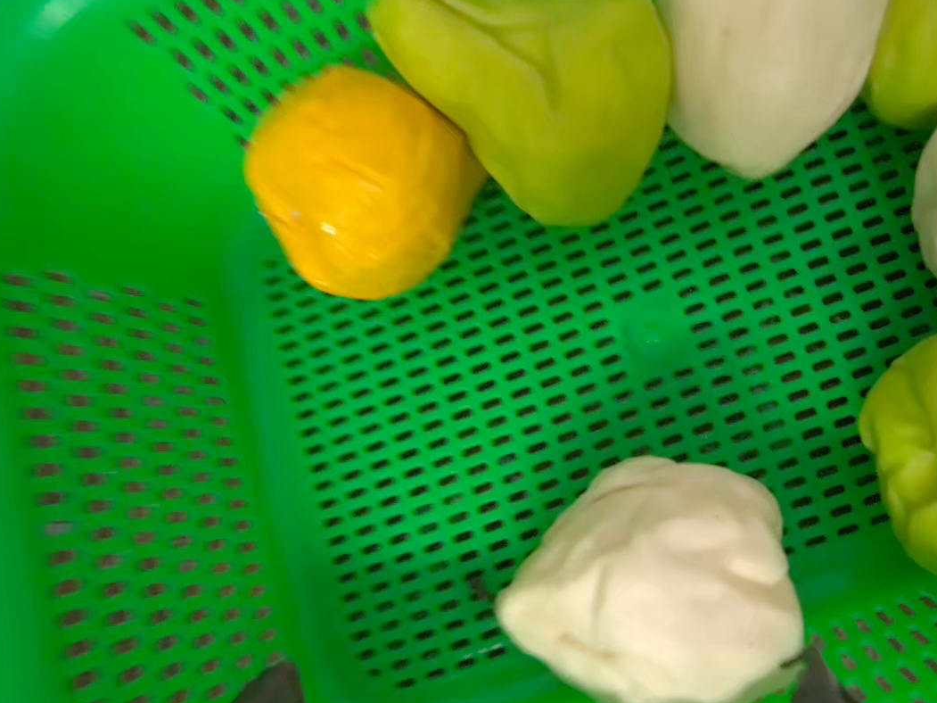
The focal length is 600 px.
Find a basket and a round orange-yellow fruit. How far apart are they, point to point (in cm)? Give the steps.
Basket: pixel (222, 467), depth ≈ 20.7 cm
Round orange-yellow fruit: pixel (365, 174), depth ≈ 17.4 cm
Offset in the image plane ≈ 10.3 cm
Depth offset = 20.7 - 17.4 = 3.3 cm
Distance = √(offset in the image plane² + depth offset²) = √(10.3² + 3.3²) = 10.8 cm
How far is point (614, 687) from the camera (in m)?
0.15
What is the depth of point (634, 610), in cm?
15.0
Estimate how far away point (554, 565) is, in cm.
16.0
